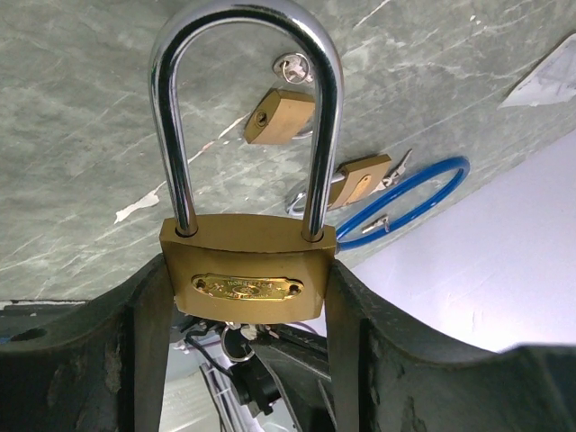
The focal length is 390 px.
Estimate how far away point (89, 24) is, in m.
0.141
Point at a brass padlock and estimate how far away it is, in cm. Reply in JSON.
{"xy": [247, 265], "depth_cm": 12.4}
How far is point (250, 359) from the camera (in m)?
0.578
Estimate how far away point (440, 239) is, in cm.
77.6
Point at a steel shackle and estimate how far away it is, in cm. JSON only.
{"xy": [301, 31], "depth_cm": 7.7}
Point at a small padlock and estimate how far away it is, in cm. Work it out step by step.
Pixel: (283, 112)
Edges: (259, 143), (298, 93)
Apparent size = √((298 - 259)² + (143 - 93)²) = 63 px
Physical size ≈ 3.7 cm
Depth = focal length · physical size / apparent size = 390 · 3.7 / 63 = 22.9 cm
